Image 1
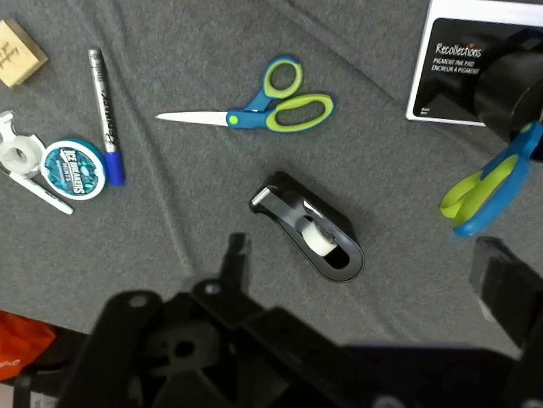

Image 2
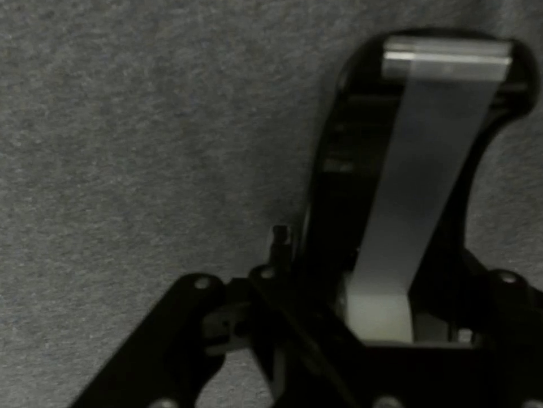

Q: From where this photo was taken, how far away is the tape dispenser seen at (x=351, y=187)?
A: 4.2 in
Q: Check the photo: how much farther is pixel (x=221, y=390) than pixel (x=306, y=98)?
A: 3.1 in
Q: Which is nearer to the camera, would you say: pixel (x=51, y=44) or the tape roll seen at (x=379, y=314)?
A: The tape roll seen at (x=379, y=314)
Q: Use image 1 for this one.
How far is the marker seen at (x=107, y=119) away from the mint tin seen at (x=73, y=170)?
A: 3.2 in
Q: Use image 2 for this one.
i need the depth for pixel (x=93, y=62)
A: 6.1 in
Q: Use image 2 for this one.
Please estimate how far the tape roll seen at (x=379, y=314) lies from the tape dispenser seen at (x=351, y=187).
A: 1.7 in
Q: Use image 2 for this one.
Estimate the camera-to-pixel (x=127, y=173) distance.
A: 7.0 in
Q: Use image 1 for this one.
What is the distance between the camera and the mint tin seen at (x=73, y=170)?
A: 20.4 in
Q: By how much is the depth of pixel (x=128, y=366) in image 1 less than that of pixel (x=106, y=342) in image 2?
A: 5.4 in
